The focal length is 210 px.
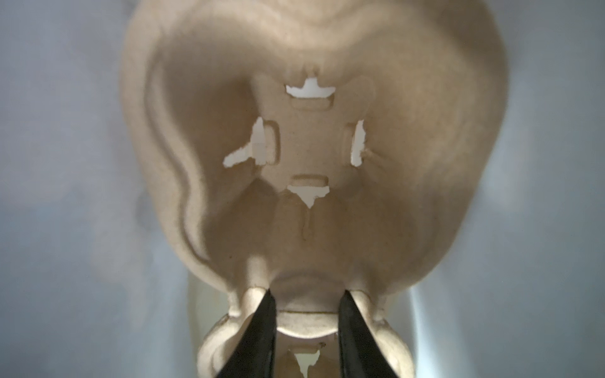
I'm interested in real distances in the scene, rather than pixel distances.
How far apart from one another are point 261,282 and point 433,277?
115 millimetres

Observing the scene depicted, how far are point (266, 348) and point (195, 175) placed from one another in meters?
0.057

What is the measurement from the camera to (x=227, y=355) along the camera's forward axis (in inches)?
3.75

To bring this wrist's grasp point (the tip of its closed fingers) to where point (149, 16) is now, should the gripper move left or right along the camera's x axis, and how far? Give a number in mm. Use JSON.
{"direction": "left", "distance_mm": 35}

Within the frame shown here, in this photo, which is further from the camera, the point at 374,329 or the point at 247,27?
the point at 374,329

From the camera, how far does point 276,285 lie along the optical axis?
0.263 feet

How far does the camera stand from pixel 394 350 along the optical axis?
9.0 centimetres

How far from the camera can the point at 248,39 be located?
0.055 m

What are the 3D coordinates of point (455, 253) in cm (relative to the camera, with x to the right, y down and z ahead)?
(9.0, 4.0, 12.8)

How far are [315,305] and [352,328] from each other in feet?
0.055

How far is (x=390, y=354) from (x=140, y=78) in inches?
5.03

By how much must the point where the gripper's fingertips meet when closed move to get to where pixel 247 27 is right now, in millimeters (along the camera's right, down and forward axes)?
(-13, -86, -42)

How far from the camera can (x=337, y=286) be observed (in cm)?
8.1

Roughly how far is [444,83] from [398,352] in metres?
0.099

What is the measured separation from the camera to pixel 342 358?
7.3 centimetres

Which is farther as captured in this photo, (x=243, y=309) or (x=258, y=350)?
(x=243, y=309)

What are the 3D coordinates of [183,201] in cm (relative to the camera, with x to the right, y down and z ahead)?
(-4.3, 0.6, 7.5)

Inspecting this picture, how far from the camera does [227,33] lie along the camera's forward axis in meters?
0.053

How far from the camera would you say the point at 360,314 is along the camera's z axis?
0.078 metres

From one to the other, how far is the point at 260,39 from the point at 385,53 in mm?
34

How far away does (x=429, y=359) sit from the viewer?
15.6 cm

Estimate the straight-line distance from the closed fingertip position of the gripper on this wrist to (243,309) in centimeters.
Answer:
2.6

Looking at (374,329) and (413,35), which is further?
(374,329)

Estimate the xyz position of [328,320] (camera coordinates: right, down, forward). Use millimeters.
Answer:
(9, 50, 82)
